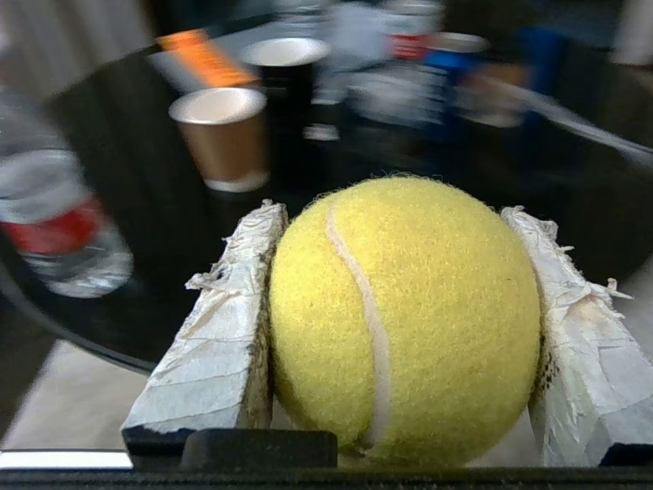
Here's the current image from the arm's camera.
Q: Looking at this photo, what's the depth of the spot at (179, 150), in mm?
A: ~592 mm.
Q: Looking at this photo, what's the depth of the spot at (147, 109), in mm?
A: ~686 mm.
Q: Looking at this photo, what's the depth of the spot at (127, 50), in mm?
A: ~1518 mm.
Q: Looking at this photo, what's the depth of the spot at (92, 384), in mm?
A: ~844 mm.
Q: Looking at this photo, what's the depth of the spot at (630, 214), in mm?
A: ~431 mm.
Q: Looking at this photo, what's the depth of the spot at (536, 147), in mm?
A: ~529 mm.
